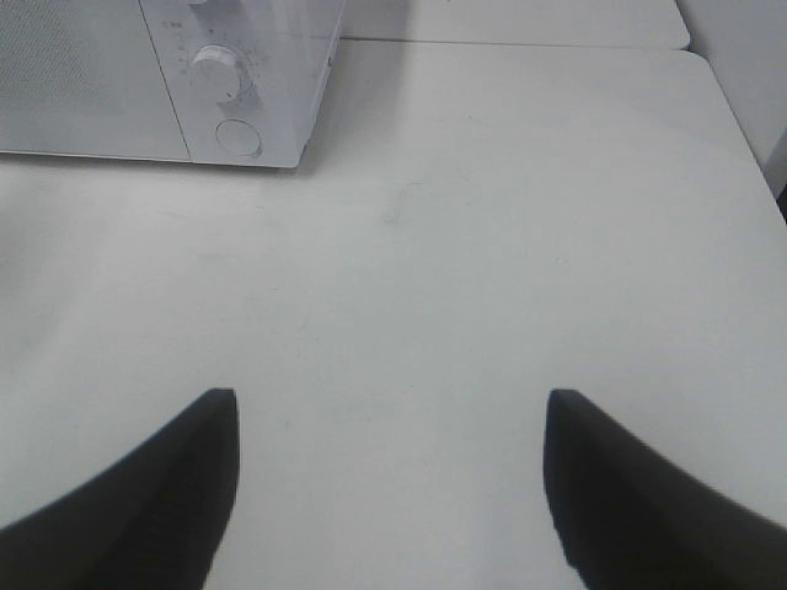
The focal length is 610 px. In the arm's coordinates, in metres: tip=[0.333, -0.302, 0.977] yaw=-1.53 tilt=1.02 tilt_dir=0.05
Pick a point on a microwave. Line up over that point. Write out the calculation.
Microwave: pixel (124, 74)
Where the gripper would land: below the image
Offset right in the image: about -0.198 m
Offset up in the image: about 0.359 m
Image right, in the arm's axes = (cos(yaw), sin(yaw)) = (cos(-1.53), sin(-1.53)) = (0.041, -0.999)
Image up, in the arm's axes = (-sin(yaw), cos(yaw)) = (0.999, 0.041)
Move = offset right * image right + offset up * image up = -0.198 * (0.041, -0.999) + 0.359 * (0.999, 0.041) = (0.351, 0.213) m
Target = tip + move = (0.333, -0.302) + (0.351, 0.213) = (0.684, -0.089) m
Length of the move = sqrt(0.351^2 + 0.213^2) = 0.411 m
Lined up before moving (within 0.02 m)? 0.411 >= 0.02, so no
